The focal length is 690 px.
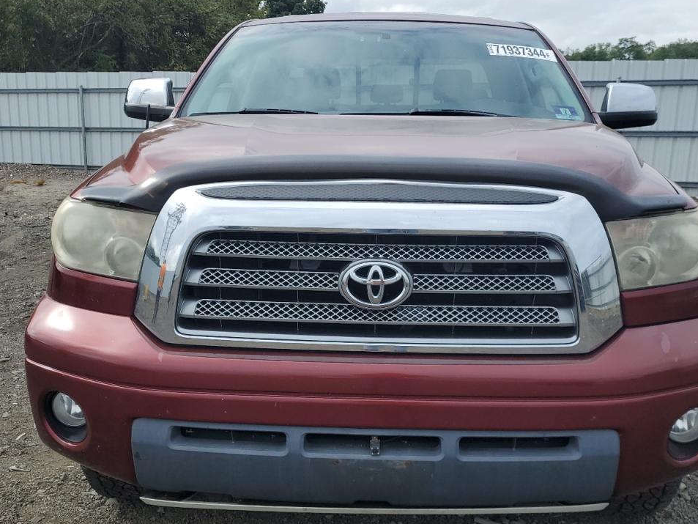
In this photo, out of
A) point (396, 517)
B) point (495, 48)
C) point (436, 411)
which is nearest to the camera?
point (436, 411)

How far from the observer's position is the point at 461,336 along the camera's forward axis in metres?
1.73

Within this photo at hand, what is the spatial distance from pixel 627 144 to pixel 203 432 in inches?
62.4

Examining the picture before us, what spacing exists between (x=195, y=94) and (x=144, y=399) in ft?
5.71

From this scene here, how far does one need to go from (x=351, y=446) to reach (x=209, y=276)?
55 cm

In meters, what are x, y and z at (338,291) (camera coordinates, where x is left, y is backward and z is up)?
(0.02, -1.72, -0.07)

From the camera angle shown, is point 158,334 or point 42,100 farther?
point 42,100

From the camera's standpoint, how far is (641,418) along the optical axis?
1.66 m

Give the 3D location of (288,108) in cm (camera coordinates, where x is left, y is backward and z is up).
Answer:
(24, -280, 61)

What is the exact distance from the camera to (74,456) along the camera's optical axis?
1.88 metres

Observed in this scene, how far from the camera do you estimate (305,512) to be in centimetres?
178

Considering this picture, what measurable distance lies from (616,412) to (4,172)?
1736cm

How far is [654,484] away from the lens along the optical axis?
5.75 feet

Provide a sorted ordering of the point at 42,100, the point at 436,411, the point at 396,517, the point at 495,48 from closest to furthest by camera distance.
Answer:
the point at 436,411
the point at 396,517
the point at 495,48
the point at 42,100

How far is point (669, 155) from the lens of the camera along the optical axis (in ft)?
44.4

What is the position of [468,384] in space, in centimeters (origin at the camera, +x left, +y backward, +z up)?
(-29, -164, -29)

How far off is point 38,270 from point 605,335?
19.0 feet

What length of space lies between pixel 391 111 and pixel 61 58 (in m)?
30.4

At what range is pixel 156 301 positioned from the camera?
1760 mm

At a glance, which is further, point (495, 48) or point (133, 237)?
point (495, 48)

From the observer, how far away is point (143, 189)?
1.82 meters

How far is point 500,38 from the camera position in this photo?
126 inches
